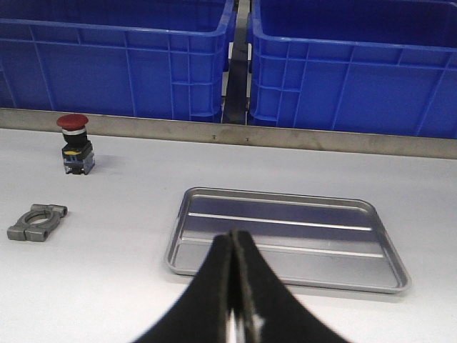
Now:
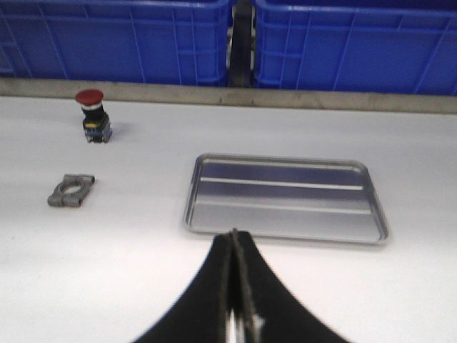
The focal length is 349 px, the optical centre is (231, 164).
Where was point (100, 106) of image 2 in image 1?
[83, 131]
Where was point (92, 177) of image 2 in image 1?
[64, 208]
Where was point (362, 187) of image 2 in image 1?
[371, 228]
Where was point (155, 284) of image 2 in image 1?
[124, 336]
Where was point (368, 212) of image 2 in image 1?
[381, 256]
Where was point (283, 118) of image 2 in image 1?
[281, 157]
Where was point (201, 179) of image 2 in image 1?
[189, 214]
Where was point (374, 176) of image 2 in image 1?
[383, 218]
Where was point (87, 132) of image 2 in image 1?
[66, 161]
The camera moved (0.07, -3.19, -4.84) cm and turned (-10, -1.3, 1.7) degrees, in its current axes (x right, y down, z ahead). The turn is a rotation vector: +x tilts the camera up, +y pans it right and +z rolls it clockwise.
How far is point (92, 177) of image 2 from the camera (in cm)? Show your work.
Same point in image 1: (64, 208)
Lens distortion: small
With the camera's turn undone = (64, 208) rotated by (10, 1.3, -1.7) degrees = (75, 151)
Parallax in y = 151 - 177 = -26 px
Pixels from centre = 151 - 164 = -13 px
Depth = (focal length * move down - pixels from centre * move ahead) / parallax = (349 * (-3.19) - (-13) * (-4.84)) / (-26) = (-1113.31 - 62.92) / (-26) = -1176.23 / (-26) = 45.2 cm
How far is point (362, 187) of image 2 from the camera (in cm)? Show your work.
Same point in image 1: (371, 228)
Lens distortion: small
With the camera's turn undone = (371, 228) rotated by (10, 1.3, -1.7) degrees = (379, 162)
Parallax in y = 162 - 187 = -25 px
Pixels from centre = 162 - 164 = -2 px
Depth = (focal length * move down - pixels from centre * move ahead) / parallax = (349 * (-3.19) - (-2) * (-4.84)) / (-25) = (-1113.31 - 9.68) / (-25) = -1122.99 / (-25) = 44.9 cm
